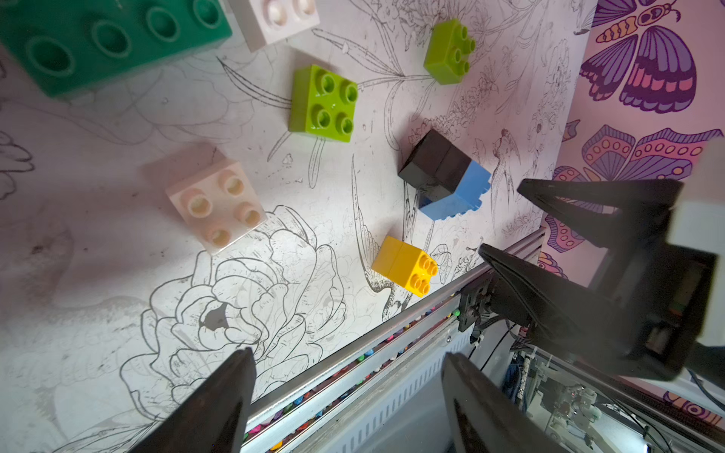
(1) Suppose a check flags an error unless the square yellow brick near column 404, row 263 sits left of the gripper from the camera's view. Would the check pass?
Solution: No.
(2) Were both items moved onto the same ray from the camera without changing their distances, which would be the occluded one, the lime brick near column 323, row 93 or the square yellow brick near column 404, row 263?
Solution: The square yellow brick.
